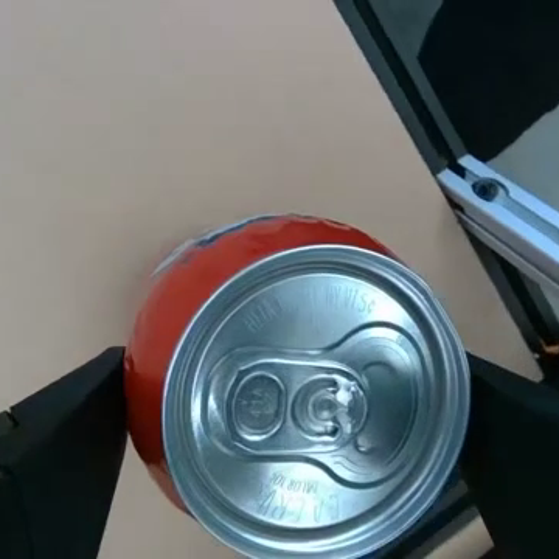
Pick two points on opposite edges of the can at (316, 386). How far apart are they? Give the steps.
Real span ≈ 6.0 cm
Endpoints: (126, 386), (468, 386)
Span in pixels = 468 − 126 = 342 px
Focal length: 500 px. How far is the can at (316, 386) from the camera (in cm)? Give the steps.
Depth = focal length × real span ÷ span in pixels = 500 × 6.0 ÷ 342 = 8.8 cm
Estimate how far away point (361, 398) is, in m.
0.09
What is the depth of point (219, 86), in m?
0.20
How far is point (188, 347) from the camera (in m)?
0.08
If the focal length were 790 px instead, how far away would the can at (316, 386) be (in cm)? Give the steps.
Depth = focal length × real span ÷ span in pixels = 790 × 6.0 ÷ 342 = 13.9 cm
